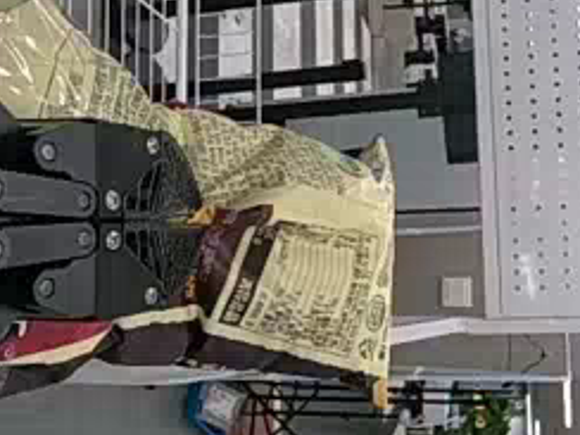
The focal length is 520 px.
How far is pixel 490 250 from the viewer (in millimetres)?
504

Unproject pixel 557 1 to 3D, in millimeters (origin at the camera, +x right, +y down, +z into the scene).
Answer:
(280, -228, 502)

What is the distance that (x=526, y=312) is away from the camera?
48.9 cm

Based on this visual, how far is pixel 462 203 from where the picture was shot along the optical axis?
6.965 ft

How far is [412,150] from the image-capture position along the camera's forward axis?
7.276 feet

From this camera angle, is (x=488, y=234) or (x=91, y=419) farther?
(x=91, y=419)

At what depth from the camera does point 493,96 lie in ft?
1.691

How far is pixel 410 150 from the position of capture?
2.221 metres

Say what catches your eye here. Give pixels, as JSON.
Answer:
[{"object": "cream bag", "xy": [314, 288]}]

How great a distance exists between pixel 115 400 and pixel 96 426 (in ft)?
0.338

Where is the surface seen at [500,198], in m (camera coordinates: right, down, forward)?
(0.216, -0.020, 0.505)

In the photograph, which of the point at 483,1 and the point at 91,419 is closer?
the point at 483,1

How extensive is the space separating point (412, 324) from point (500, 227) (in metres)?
0.140

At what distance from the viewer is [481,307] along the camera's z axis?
6.616 ft

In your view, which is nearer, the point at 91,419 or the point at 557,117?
the point at 557,117

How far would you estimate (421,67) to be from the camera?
28.617 feet

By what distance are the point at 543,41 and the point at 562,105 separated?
72 mm

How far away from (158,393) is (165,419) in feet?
0.397
